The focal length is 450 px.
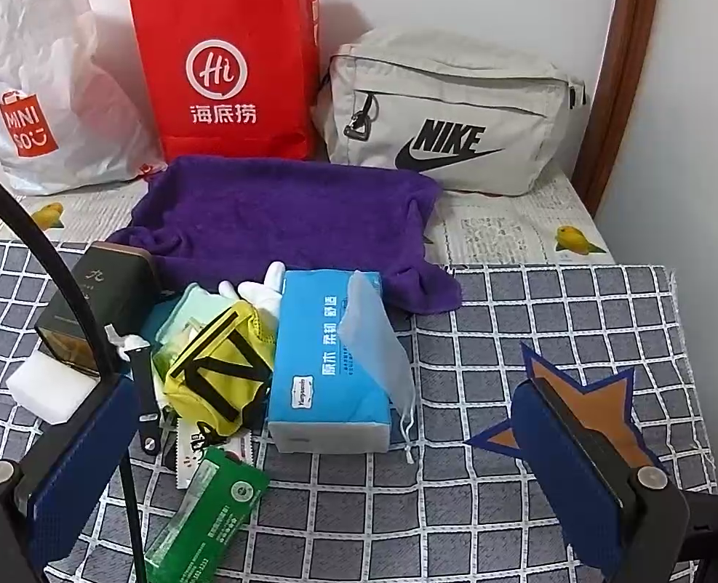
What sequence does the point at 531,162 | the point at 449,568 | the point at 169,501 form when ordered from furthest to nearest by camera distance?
the point at 531,162, the point at 169,501, the point at 449,568

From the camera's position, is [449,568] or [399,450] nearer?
[449,568]

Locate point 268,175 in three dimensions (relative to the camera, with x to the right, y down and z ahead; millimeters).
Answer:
(-120, -155, 578)

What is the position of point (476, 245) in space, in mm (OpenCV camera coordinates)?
(143, -54, 530)

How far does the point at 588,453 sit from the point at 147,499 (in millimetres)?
335

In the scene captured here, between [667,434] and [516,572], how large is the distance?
207mm

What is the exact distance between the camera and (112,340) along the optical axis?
357 mm

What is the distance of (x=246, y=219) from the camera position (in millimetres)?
533

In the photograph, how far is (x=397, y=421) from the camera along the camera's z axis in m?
0.367

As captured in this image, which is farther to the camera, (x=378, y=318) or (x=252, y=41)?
(x=252, y=41)

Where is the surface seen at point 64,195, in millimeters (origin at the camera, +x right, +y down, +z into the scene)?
(-446, -138, 562)

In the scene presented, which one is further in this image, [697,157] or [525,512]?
[697,157]

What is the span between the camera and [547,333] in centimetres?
43.5

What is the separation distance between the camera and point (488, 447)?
348mm

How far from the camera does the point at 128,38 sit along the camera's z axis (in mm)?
575

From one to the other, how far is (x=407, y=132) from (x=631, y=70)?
426 mm

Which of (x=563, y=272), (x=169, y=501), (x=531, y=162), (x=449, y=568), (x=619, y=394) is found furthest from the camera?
(x=531, y=162)

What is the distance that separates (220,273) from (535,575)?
39.8cm

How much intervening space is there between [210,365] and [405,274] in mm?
204

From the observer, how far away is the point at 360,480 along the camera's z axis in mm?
330

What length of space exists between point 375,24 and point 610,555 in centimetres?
69.7

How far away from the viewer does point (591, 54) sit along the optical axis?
613mm

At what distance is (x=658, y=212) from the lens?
0.594 metres
